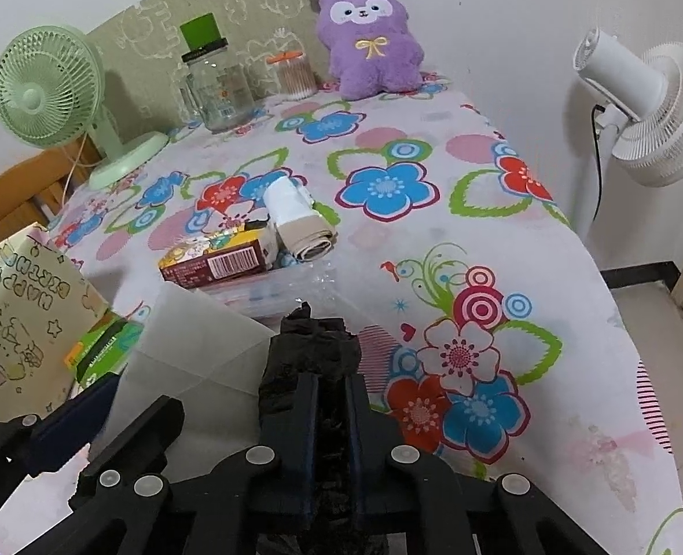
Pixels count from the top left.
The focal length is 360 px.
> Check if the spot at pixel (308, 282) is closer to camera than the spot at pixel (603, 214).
Yes
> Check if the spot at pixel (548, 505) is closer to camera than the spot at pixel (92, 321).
Yes
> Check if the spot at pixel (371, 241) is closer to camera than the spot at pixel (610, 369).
No
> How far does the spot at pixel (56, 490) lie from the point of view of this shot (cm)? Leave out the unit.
14.0
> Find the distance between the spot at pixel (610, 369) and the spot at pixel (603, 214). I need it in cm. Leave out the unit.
86.4
